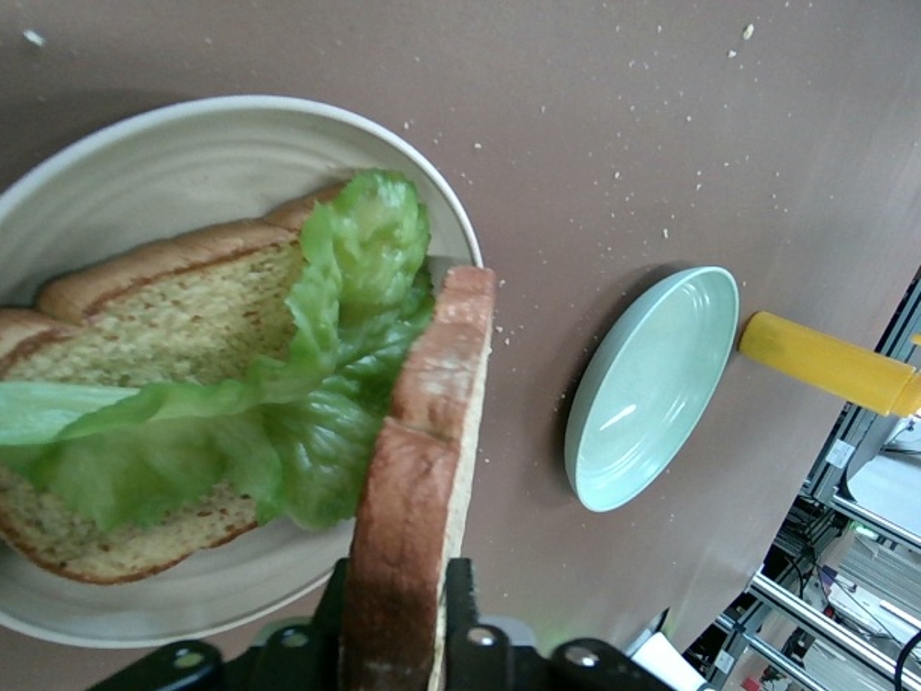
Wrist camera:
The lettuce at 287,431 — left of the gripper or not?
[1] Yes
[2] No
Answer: 1
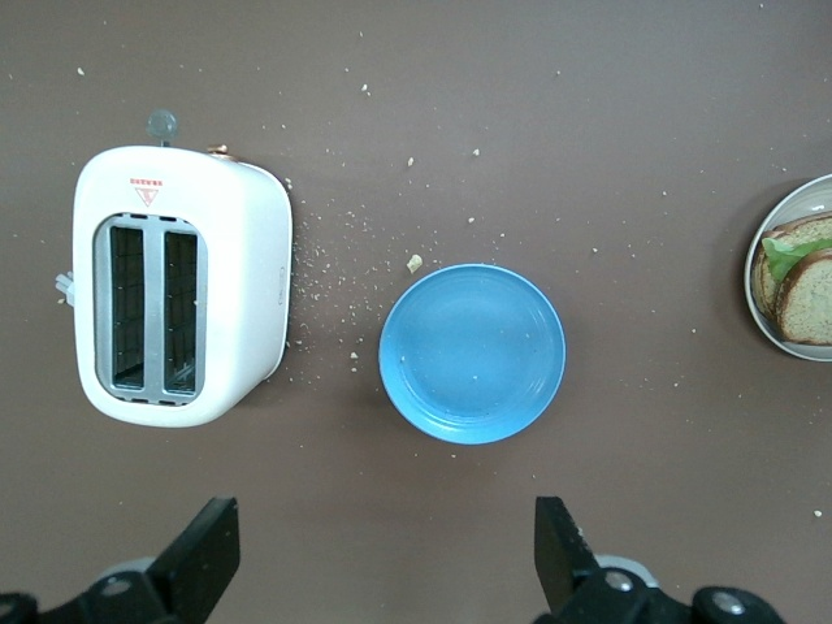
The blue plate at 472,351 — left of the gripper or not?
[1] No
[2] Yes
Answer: 1
